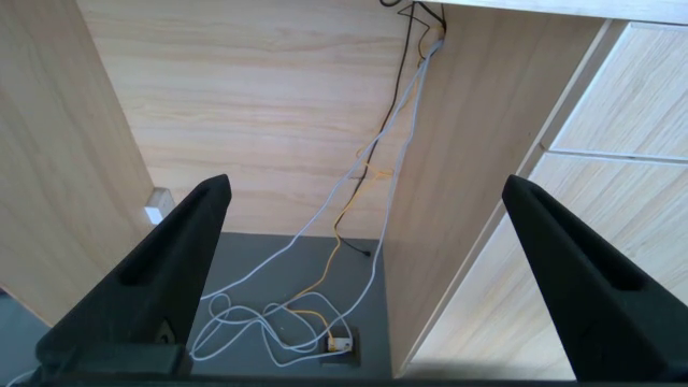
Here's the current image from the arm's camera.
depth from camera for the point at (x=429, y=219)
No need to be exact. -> 75 cm.
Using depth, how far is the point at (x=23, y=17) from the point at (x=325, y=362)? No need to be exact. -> 99 cm.
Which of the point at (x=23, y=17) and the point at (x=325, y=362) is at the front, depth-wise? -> The point at (x=23, y=17).
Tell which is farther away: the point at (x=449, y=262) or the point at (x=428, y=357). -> The point at (x=428, y=357).
